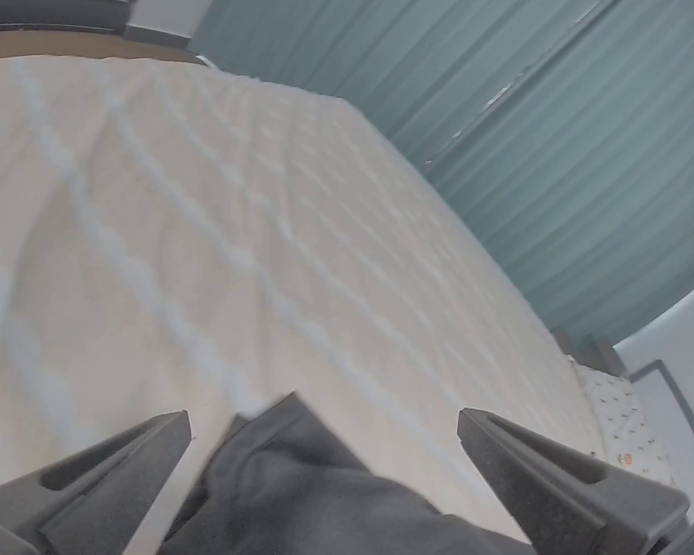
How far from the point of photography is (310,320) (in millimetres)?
233

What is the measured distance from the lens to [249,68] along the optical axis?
1.515m

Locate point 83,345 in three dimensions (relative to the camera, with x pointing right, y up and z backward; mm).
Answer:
(-128, -34, -109)

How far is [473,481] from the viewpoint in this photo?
0.255 m

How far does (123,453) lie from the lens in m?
0.053

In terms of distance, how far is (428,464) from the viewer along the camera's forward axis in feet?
0.745

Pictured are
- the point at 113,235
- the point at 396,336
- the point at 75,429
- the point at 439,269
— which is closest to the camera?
the point at 75,429

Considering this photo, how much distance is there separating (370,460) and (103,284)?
208mm

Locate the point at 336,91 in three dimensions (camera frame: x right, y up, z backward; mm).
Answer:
(-41, 991, -1404)

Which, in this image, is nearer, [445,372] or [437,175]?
[445,372]

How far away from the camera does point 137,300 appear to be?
0.471 feet

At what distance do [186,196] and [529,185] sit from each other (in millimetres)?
1558

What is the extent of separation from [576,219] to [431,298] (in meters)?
1.413

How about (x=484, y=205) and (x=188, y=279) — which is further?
(x=484, y=205)

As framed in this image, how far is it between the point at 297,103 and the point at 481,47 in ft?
3.748

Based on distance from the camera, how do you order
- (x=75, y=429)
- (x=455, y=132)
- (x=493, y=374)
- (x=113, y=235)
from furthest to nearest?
(x=455, y=132) > (x=493, y=374) > (x=113, y=235) > (x=75, y=429)

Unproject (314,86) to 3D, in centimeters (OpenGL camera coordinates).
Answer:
(-16.6, 105.3, -143.3)

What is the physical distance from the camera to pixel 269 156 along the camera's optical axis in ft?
1.165

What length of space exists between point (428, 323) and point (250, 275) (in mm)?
249

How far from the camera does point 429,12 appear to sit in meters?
1.089

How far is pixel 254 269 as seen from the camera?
22.4 centimetres

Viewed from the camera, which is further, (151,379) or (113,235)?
(113,235)

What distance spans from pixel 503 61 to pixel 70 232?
164.8 cm
